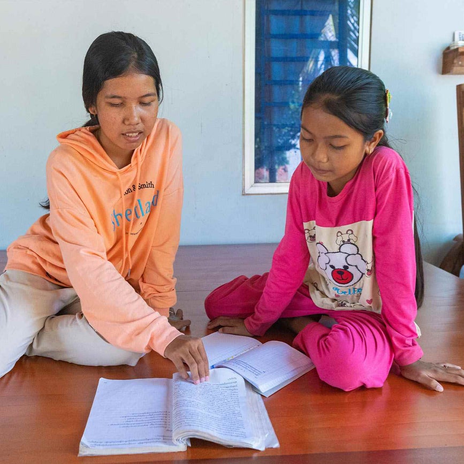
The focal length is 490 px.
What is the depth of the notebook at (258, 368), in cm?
131.2
